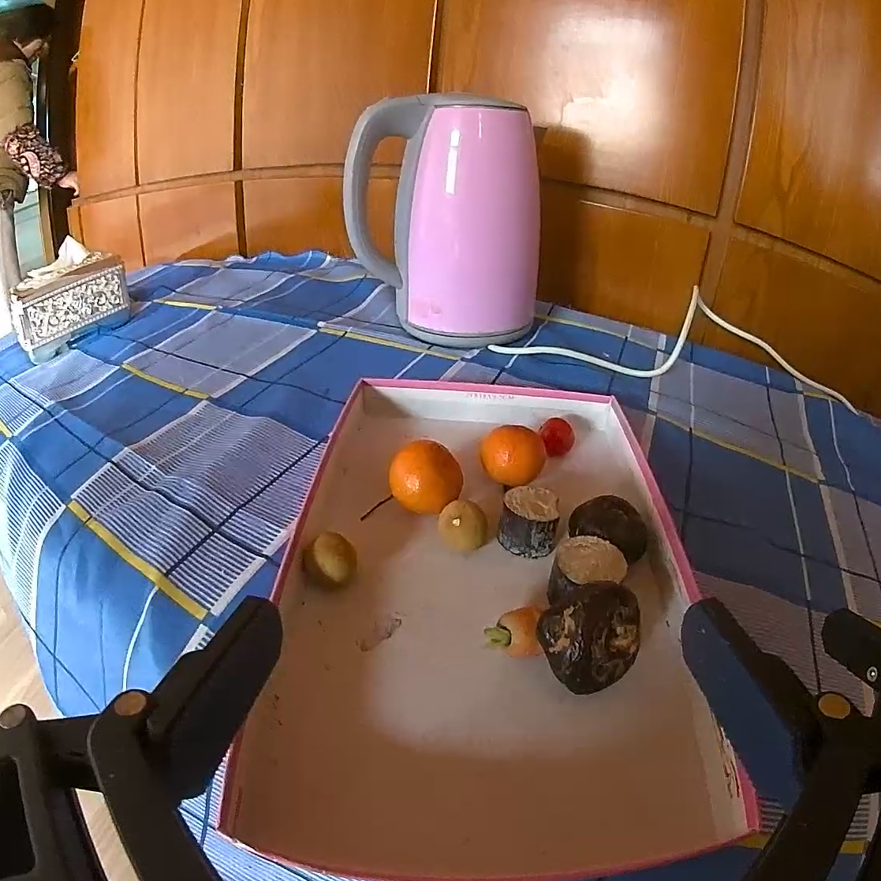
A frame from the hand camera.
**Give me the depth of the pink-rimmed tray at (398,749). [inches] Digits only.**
6.5

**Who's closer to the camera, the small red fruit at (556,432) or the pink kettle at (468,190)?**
small red fruit

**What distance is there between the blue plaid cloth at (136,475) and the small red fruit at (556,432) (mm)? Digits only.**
296

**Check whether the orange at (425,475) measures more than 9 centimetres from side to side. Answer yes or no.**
No.

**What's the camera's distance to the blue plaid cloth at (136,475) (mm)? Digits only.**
278

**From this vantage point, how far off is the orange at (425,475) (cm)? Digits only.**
25.3

